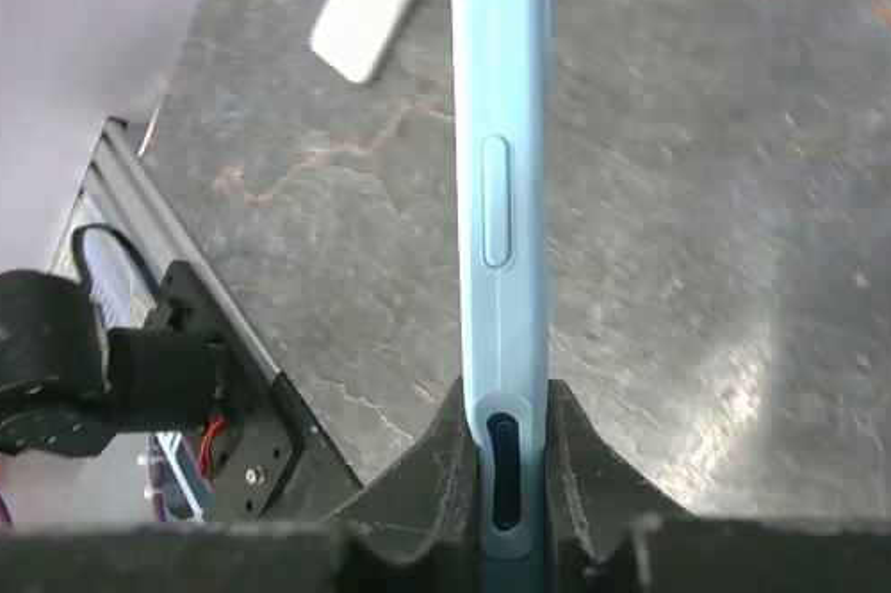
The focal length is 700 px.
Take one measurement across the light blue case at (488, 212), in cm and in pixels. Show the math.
Actual size ≈ 1.2 cm
Edges: (458, 213), (543, 211)
Size in pixels = √((543 - 458)² + (213 - 211)²) = 85 px
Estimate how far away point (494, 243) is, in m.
0.10
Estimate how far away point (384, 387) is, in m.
0.36
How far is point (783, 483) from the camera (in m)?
0.23
